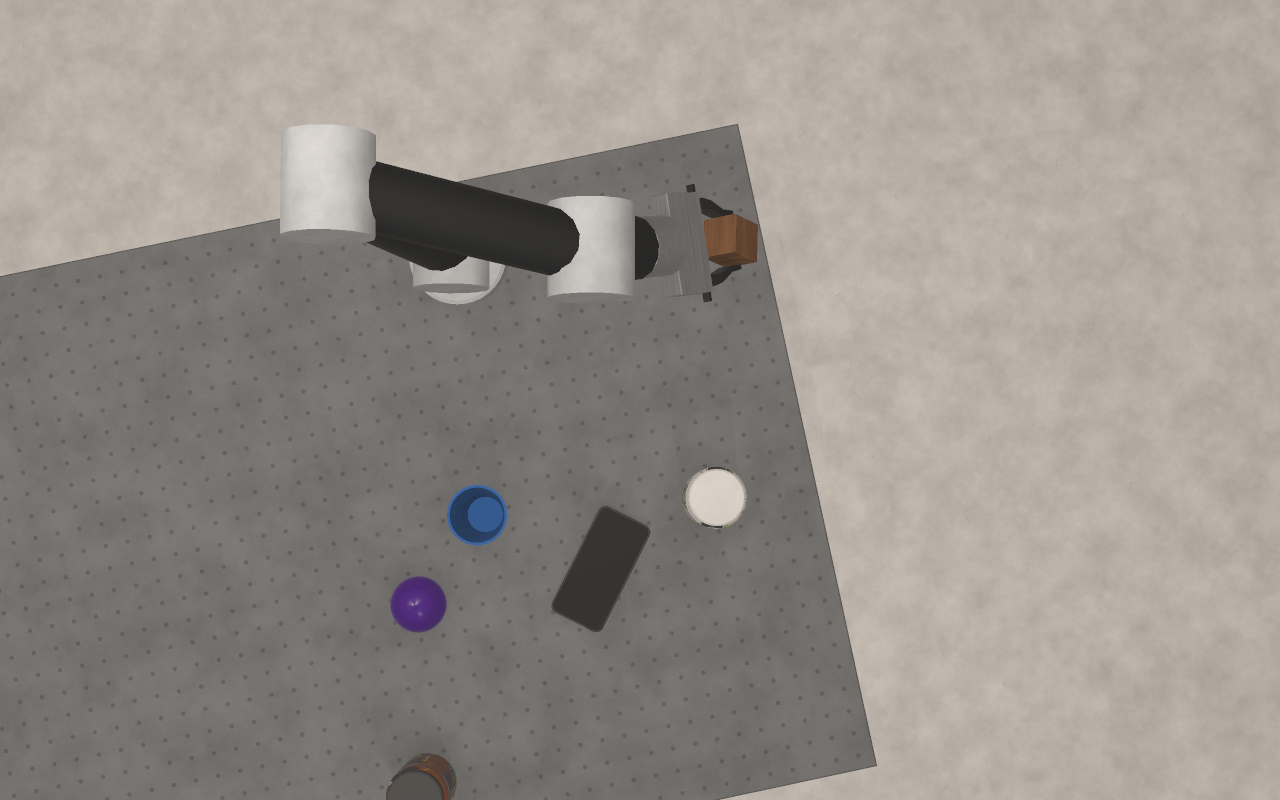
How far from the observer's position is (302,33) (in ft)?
8.92

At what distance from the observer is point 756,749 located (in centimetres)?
193.2

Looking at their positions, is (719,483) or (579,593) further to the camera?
(579,593)

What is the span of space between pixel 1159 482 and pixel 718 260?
46.50 inches

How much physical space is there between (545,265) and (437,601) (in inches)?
19.47

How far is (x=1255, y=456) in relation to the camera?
2679 millimetres

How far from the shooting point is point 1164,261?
8.856 feet

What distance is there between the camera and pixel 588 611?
1934 millimetres

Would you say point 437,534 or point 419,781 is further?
point 437,534

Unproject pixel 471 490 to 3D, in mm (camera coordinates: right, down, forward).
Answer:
(-195, 104, 1864)

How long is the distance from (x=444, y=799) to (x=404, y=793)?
4.7 cm

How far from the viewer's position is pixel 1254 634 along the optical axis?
2.66m

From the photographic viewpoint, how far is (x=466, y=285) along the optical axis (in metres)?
1.84

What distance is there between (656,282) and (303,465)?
48.2 cm

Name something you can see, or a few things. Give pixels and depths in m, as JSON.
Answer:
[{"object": "phone", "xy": [600, 569], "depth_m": 1.937}, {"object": "cup", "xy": [477, 515], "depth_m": 1.945}]

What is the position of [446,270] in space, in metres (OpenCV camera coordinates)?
(-0.219, -0.146, 1.824)

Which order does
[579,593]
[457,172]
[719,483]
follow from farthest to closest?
[457,172]
[579,593]
[719,483]

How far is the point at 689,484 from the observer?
1818mm
